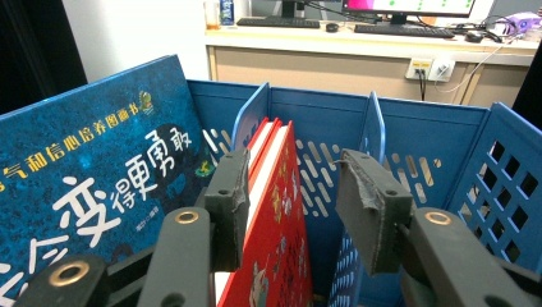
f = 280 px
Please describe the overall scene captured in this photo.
A two-fingered gripper is positioned in front of a blue plastic organiser with several compartments. A blue book with Chinese text on its cover is on the left, and red-covered volumes stand upright near the middle. Behind them is a desk with keyboards, a mouse and a monitor against a pale wall.

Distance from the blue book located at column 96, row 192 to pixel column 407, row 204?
15.5 cm

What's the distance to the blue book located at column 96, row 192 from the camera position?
15.3 cm

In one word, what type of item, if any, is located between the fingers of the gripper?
Book

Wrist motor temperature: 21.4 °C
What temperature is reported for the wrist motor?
21.4 °C

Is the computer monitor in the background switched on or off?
Switched on

